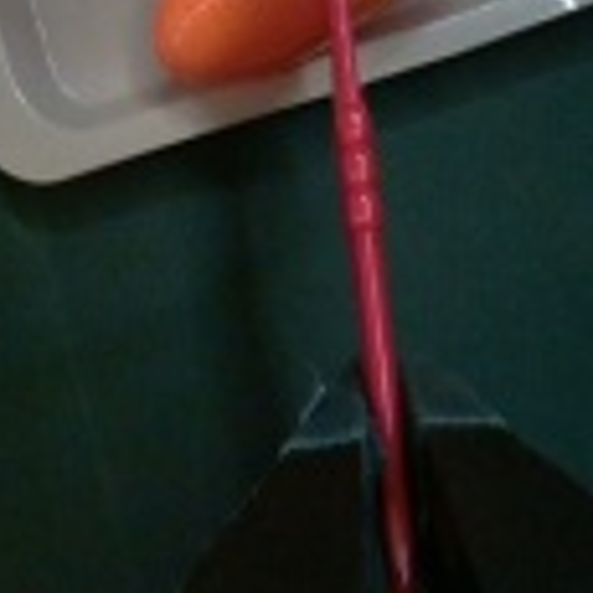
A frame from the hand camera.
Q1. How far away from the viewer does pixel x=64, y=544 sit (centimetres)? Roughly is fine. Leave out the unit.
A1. 18

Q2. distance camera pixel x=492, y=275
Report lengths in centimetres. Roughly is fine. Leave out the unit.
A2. 19

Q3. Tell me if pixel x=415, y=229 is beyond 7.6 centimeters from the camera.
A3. Yes

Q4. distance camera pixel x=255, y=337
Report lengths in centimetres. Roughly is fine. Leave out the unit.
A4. 19

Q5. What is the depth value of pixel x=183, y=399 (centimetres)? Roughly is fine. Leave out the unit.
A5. 19

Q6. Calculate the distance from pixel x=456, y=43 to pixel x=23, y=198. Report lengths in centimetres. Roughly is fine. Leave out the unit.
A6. 10

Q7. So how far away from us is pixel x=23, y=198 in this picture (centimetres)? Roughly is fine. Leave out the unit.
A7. 19

